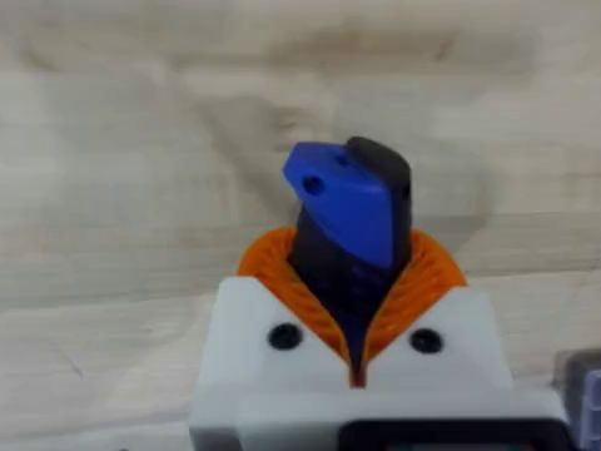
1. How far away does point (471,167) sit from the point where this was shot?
It's 30.2 cm away.
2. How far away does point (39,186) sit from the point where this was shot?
It's 28.7 cm away.
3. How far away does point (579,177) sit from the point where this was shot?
It's 30.9 cm away.
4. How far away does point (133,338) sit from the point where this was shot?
It's 31.0 cm away.
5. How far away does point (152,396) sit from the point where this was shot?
It's 31.9 cm away.
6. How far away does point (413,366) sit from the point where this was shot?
It's 12.2 cm away.
